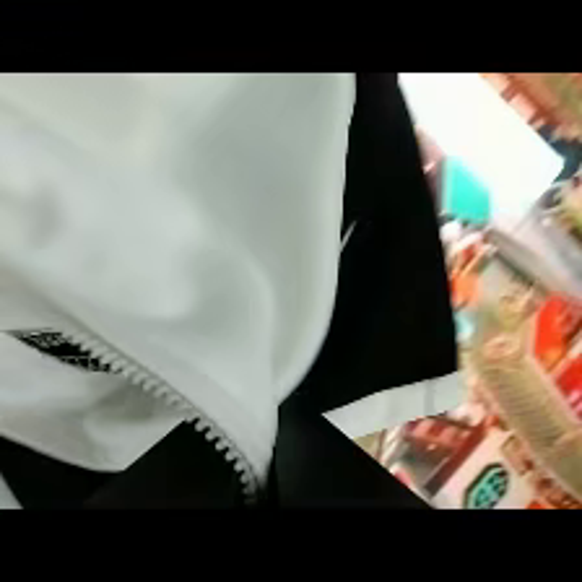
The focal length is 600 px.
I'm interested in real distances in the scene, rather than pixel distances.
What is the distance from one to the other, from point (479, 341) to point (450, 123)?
89 mm

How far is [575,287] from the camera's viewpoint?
0.816ft

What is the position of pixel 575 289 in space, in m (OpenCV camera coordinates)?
(0.134, -0.014, 0.249)

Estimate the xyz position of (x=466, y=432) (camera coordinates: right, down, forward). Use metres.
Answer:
(0.091, 0.047, 0.254)

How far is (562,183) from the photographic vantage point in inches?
9.51

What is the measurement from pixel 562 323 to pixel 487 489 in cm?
7.8

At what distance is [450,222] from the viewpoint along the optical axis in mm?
239

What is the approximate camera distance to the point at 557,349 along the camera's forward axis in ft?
0.827

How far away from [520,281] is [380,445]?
8.9 centimetres

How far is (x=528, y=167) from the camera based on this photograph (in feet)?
0.786

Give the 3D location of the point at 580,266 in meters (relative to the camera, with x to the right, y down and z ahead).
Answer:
(0.136, -0.023, 0.247)

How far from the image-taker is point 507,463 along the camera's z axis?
25.8 centimetres

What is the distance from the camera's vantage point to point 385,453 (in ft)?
0.826

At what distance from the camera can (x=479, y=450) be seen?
256mm

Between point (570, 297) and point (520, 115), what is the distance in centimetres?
7.7

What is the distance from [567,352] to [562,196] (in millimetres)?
65

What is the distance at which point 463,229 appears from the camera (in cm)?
24.1

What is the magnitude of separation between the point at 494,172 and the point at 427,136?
0.032 m
